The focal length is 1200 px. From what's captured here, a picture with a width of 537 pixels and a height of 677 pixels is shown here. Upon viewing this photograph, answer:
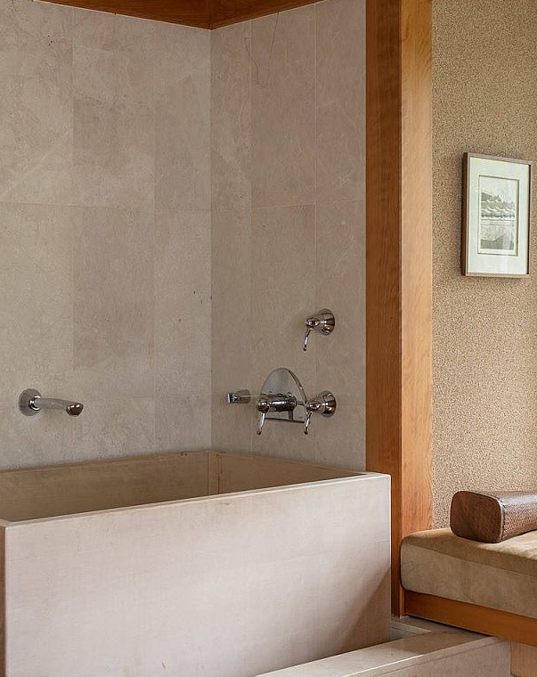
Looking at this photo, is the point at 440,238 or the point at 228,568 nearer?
the point at 228,568

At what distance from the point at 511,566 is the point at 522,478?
0.79m

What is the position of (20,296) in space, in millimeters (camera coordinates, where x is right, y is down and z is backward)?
(-757, -129, -3682)

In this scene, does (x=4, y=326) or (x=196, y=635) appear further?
(x=4, y=326)

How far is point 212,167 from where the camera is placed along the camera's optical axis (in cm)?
417

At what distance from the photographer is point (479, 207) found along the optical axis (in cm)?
375

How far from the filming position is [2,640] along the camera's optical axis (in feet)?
8.75

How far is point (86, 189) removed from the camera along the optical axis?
3.84m

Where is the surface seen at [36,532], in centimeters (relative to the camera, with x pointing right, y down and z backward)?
(-51, 43, -269)

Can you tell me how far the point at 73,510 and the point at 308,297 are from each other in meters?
0.99

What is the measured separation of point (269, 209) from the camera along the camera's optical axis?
394 cm

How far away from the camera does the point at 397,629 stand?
348cm

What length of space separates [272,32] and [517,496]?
1690mm

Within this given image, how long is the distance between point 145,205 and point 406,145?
95 cm

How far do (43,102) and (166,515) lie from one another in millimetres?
1481

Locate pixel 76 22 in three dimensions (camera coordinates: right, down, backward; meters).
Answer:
(-0.61, -1.00, -3.81)

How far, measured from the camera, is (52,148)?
3752 millimetres

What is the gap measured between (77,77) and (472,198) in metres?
1.30

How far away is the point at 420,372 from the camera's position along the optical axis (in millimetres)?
3562

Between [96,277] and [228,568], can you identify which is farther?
[96,277]

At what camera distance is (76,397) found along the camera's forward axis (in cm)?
382
